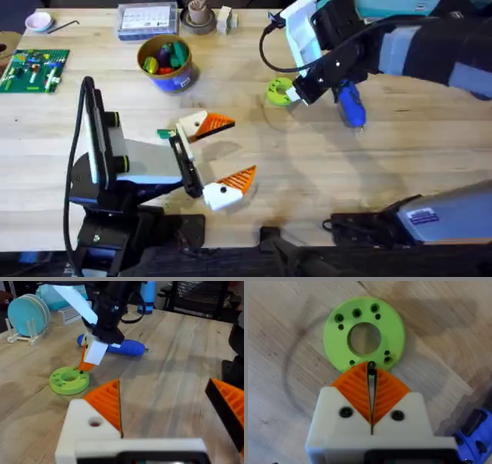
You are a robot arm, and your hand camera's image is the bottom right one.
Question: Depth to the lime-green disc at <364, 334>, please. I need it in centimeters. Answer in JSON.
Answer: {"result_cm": 21.6}

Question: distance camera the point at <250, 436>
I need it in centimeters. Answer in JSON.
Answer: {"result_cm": 24.6}

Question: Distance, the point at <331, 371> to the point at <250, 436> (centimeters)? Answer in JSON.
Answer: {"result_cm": 14.2}

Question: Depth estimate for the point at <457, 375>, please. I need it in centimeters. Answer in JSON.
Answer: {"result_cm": 24.1}

